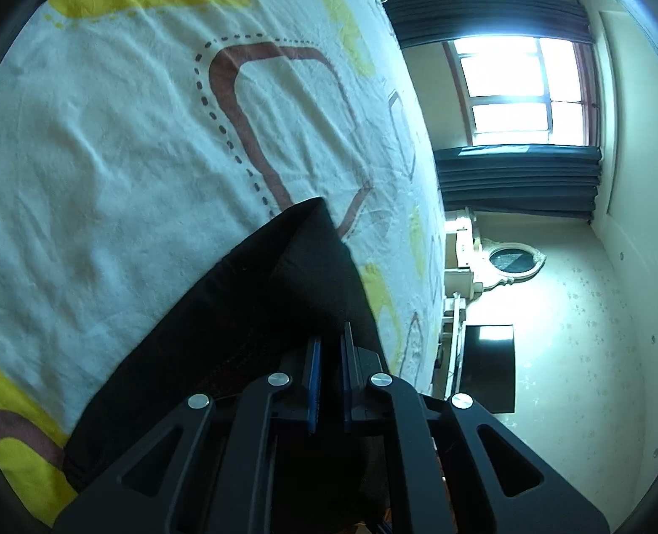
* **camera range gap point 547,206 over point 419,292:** 175.9 cm
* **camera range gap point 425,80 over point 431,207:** 115.4 cm
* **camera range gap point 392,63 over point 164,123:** 56.2 cm
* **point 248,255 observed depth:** 14.1 cm
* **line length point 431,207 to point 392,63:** 61.2 cm
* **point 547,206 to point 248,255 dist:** 380.8 cm
